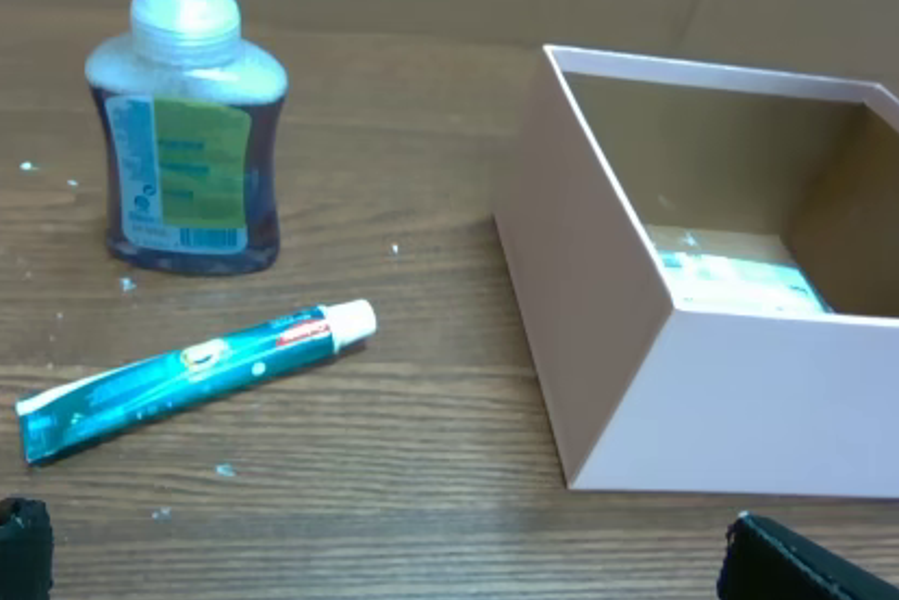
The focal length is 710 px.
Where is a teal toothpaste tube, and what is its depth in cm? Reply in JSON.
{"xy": [72, 416], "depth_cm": 26.3}
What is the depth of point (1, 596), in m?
0.085
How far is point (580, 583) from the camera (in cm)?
25.2
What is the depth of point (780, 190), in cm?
41.1
